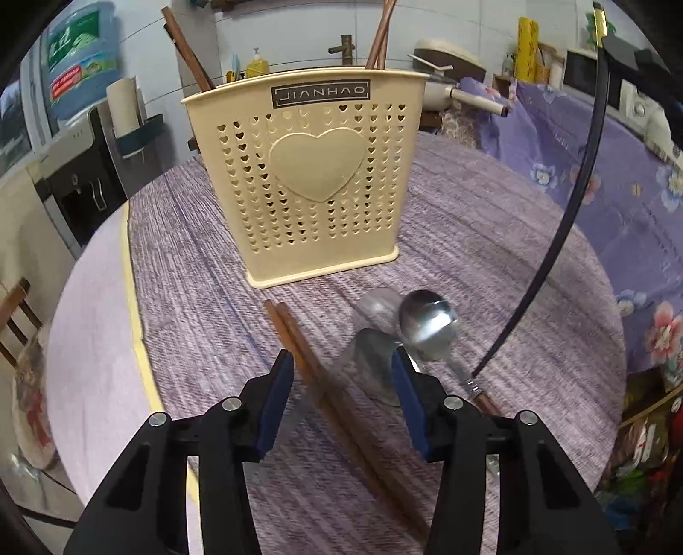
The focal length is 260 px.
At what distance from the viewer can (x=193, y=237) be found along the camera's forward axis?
25.5 centimetres

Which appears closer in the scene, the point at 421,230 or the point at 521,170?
the point at 421,230

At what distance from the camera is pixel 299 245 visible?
0.190 metres

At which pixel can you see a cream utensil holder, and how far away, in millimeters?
[316, 170], 144 millimeters

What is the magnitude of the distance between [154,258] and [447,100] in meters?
0.825

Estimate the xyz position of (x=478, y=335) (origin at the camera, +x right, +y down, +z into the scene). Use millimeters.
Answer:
(100, 36, 173)

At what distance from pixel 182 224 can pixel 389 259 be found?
10.04 inches

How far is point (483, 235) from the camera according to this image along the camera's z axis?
249 mm

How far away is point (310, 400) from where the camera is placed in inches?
5.83

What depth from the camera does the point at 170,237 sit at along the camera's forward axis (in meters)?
0.261

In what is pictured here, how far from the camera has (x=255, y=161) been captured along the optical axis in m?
0.129

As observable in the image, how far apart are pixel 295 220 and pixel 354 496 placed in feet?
0.577

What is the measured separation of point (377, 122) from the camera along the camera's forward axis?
5.08 inches

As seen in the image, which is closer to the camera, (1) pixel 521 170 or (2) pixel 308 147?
(2) pixel 308 147

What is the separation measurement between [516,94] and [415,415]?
50.50 inches

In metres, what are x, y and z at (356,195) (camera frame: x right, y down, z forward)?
(0.010, -0.061, 0.169)

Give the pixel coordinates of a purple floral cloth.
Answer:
(598, 170)

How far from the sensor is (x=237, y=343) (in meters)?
0.174

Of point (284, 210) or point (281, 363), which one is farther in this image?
point (284, 210)
